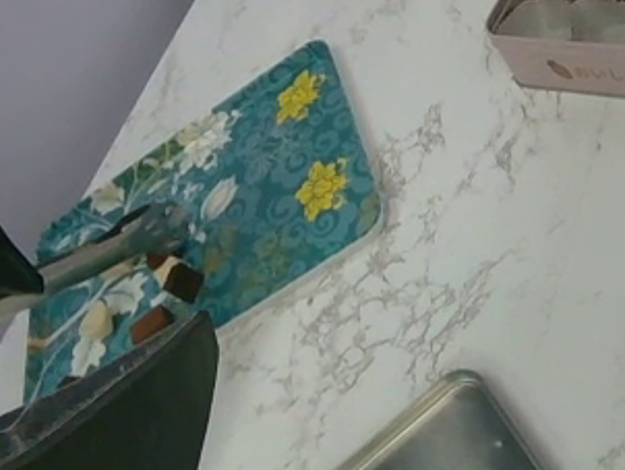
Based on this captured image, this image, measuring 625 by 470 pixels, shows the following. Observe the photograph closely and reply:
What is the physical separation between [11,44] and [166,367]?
0.884 meters

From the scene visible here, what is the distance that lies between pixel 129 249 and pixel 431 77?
29.5 centimetres

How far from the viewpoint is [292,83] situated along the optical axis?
79.1cm

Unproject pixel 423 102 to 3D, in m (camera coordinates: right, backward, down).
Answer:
(0.094, -0.673, -0.111)

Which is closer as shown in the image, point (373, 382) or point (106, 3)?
point (373, 382)

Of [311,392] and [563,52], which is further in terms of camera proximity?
[311,392]

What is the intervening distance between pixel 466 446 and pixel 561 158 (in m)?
0.212

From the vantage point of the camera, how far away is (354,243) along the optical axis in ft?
2.060

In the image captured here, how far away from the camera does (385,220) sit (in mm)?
627

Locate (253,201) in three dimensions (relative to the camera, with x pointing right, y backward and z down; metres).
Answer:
(-0.050, -0.729, -0.029)

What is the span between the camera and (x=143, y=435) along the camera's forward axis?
0.391 feet

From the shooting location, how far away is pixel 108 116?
1019mm

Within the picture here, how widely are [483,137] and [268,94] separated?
0.268 meters

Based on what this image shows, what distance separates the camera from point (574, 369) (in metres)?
0.468

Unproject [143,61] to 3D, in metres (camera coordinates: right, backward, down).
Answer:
(-0.207, -1.051, -0.218)

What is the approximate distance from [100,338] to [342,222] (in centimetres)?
26.1

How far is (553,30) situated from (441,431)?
0.995 feet

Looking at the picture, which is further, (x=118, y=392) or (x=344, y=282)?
(x=344, y=282)

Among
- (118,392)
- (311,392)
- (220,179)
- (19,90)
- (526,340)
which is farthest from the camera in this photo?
(19,90)

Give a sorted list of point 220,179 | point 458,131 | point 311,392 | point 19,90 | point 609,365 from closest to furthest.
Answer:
point 609,365, point 311,392, point 458,131, point 220,179, point 19,90

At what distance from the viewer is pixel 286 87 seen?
2.598 feet

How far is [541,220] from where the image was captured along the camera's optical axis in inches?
21.13

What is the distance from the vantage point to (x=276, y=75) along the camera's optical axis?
31.88 inches
